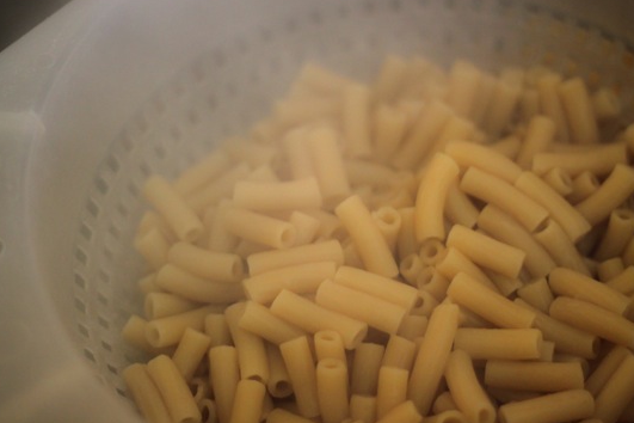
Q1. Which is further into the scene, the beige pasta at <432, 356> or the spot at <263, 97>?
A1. the spot at <263, 97>

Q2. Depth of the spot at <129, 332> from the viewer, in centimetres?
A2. ~47.5cm

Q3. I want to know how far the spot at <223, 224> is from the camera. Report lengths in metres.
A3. ~0.501m

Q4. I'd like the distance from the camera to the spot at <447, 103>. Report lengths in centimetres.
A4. ~53.9cm

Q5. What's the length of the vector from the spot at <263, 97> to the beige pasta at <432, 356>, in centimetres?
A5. ~16.5cm

